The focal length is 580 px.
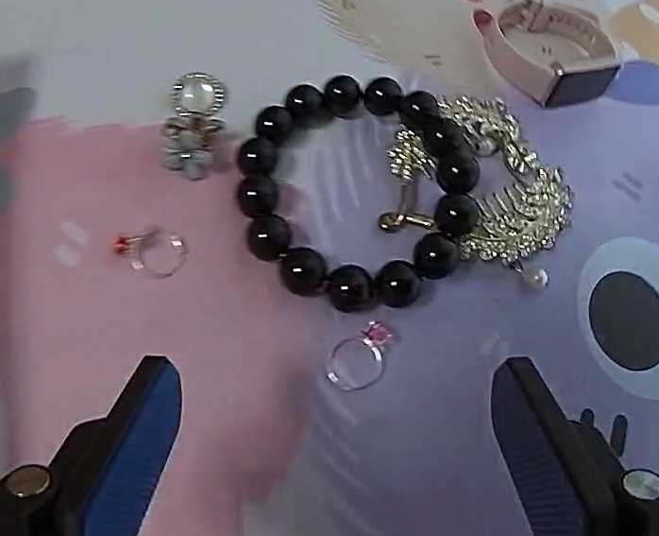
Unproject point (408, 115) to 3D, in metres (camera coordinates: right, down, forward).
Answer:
(0.029, -0.055, 0.206)

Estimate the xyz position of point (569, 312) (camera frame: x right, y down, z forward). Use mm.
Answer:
(88, 17, 201)

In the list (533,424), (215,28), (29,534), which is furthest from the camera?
(215,28)

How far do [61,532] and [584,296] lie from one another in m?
0.191

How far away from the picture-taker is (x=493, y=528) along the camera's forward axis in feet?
0.543

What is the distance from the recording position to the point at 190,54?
0.227 m

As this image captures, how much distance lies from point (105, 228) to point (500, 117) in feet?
0.515

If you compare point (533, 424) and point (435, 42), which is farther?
point (435, 42)

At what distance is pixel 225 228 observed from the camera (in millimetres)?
196

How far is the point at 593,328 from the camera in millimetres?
199

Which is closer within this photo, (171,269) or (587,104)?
(171,269)

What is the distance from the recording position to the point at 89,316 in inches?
6.93

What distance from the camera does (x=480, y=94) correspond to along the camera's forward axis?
0.785ft

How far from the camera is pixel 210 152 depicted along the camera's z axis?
0.205 metres

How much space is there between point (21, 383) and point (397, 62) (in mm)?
194

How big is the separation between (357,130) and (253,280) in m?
0.074

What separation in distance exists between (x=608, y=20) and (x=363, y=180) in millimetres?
194

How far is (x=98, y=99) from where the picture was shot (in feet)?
0.693

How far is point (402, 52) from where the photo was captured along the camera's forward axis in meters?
0.243

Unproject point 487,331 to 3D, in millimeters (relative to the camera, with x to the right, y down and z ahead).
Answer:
(54, 22, 193)

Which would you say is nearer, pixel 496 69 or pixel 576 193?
pixel 576 193

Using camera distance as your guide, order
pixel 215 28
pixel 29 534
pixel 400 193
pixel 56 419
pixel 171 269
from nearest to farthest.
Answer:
pixel 29 534
pixel 56 419
pixel 171 269
pixel 400 193
pixel 215 28

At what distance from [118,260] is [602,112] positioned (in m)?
0.221
